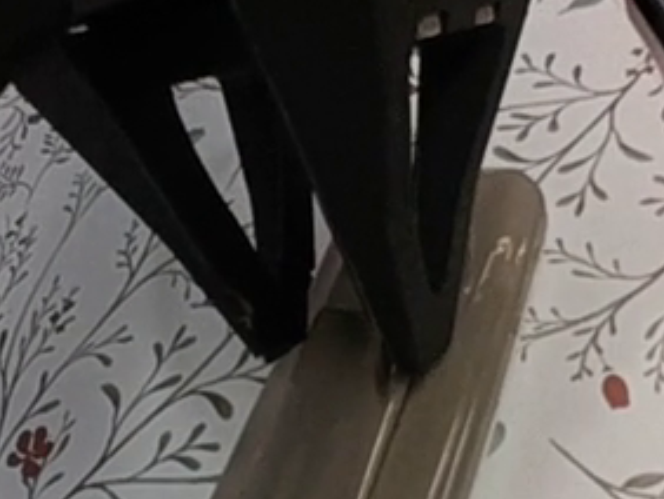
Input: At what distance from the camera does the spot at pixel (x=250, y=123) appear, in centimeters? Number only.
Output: 17
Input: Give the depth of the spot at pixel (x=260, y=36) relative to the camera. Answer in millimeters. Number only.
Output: 105
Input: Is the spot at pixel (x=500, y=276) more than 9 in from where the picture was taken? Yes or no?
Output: No
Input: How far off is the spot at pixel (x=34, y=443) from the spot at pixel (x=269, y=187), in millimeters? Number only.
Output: 97
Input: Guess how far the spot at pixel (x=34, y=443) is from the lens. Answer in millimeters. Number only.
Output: 200
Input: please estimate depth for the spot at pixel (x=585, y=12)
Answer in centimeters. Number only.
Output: 25
